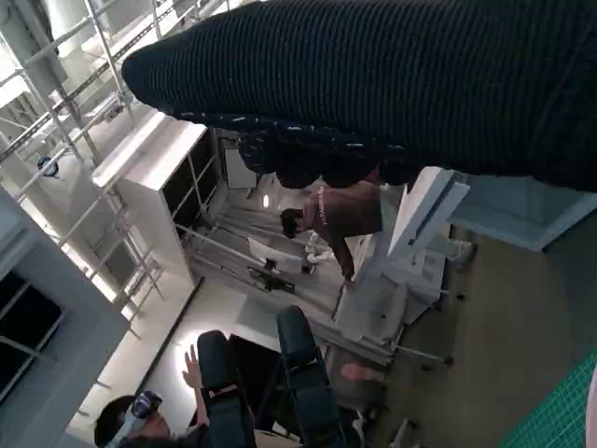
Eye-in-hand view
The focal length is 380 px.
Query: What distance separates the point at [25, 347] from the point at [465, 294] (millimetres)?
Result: That's roughly 3239 millimetres.
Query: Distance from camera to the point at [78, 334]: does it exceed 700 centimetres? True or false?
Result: false
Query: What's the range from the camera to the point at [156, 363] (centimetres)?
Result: The camera is 409.6 centimetres from the point at [156, 363].
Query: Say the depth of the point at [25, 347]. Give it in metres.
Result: The camera is 2.741 metres from the point at [25, 347].
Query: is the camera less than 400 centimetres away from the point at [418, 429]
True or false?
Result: true
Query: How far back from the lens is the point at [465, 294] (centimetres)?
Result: About 271.3 centimetres.
